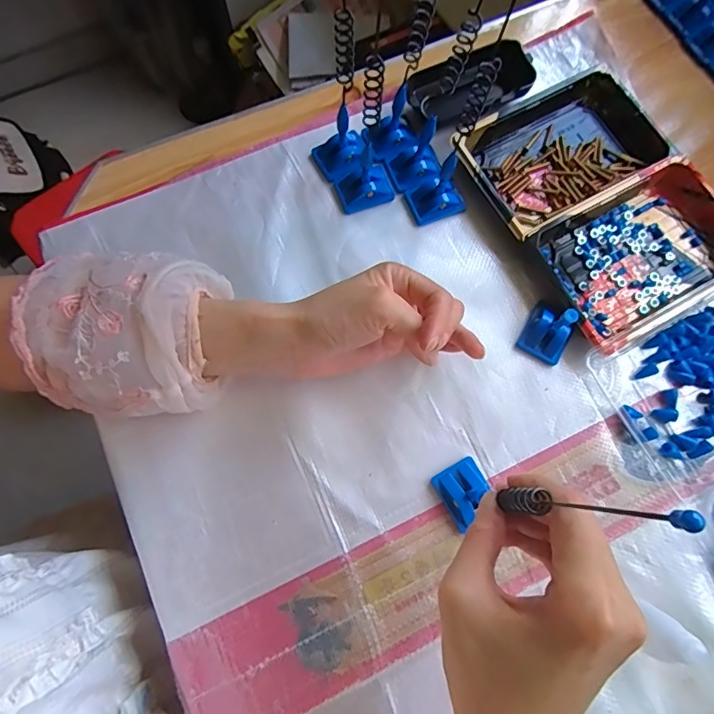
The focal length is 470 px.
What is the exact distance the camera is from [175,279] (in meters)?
0.299

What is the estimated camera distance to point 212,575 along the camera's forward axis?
0.320 meters

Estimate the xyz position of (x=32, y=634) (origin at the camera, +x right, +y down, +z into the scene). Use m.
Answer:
(-0.181, 0.154, 0.263)

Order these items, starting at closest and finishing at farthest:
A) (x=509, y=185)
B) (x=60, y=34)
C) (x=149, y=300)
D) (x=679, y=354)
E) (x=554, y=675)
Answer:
(x=554, y=675)
(x=149, y=300)
(x=679, y=354)
(x=509, y=185)
(x=60, y=34)

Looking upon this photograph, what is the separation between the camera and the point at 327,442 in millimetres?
342

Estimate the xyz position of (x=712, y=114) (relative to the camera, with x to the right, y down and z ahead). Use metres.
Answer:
(0.340, -0.232, 0.453)

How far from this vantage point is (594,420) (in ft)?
1.171

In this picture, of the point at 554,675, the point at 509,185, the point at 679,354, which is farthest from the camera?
the point at 509,185

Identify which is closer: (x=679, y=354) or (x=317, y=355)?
(x=317, y=355)

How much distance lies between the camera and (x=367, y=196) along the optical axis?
0.392 m

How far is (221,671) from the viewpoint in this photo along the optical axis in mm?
304

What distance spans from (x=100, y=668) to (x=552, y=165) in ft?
1.677

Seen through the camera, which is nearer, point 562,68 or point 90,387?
point 90,387

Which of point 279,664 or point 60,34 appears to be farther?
point 60,34

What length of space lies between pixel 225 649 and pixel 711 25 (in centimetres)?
67.5

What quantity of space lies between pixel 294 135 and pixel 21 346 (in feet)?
0.901

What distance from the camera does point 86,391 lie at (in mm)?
294

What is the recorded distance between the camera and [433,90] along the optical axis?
42.0cm

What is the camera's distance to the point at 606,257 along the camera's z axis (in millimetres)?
389

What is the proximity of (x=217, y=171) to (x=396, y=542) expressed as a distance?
33.2 centimetres

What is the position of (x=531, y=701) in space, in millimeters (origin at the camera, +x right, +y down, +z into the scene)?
(72, 142, 195)

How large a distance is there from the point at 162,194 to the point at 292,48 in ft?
2.752
